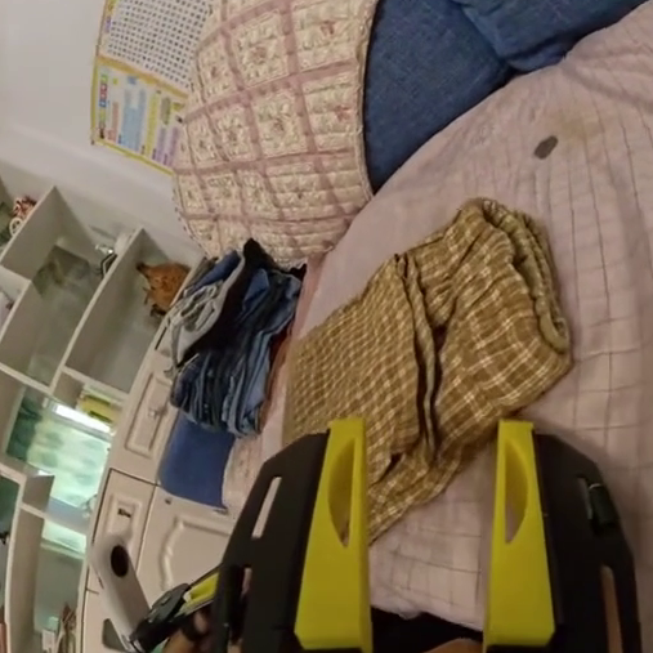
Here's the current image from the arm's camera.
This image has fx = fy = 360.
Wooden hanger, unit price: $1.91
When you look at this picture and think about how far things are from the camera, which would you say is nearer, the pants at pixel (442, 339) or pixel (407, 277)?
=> The pants at pixel (442, 339).
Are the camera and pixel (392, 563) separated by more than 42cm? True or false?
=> False.
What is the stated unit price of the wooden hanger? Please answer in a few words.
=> $1.91
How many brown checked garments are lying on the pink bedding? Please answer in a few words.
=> One garment
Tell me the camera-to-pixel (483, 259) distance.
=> Approximately 19.6cm.
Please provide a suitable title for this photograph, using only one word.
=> Laundry
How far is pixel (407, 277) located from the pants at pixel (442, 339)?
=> Approximately 8.8cm.
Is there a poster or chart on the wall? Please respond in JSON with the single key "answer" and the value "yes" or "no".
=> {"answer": "yes"}
